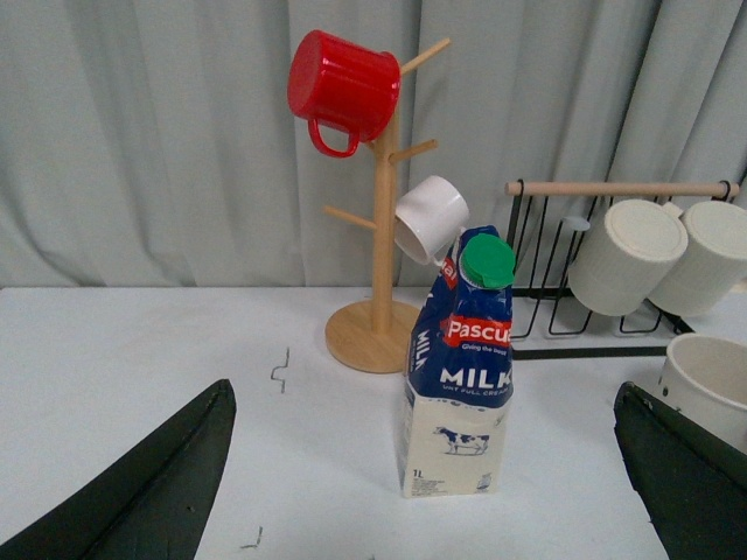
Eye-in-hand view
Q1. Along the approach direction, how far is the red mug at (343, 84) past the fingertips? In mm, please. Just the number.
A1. 299

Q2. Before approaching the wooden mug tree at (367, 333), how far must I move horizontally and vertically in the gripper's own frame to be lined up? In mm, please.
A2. 16 left, 237 down

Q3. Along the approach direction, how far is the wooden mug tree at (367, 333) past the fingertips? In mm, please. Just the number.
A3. 351

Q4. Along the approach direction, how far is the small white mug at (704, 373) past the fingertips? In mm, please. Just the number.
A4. 243

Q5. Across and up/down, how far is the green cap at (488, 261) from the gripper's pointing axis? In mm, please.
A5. 56 right, 49 down

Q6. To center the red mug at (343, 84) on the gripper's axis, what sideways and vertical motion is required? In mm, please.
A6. 31 left, 27 up

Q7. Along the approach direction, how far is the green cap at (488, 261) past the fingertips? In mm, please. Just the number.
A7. 156

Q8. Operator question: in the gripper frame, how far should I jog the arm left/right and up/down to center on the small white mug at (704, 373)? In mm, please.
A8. 289 right, 206 down

